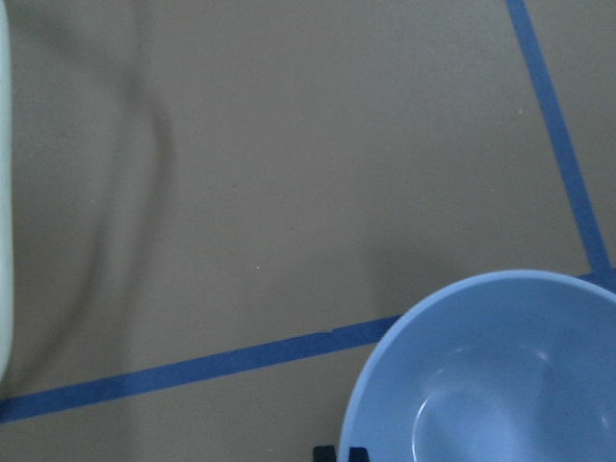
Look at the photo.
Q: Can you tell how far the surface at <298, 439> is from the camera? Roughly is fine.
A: 192 mm
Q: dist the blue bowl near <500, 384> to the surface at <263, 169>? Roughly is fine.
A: 145 mm
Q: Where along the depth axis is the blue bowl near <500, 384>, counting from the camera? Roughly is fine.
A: 195 mm
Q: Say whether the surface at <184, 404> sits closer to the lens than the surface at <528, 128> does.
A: yes
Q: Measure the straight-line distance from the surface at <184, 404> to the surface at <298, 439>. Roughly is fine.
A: 52 mm
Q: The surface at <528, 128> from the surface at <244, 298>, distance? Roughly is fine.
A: 163 mm
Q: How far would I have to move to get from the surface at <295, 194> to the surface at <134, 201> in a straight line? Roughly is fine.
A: 76 mm
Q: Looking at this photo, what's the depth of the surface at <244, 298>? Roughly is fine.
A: 203 mm
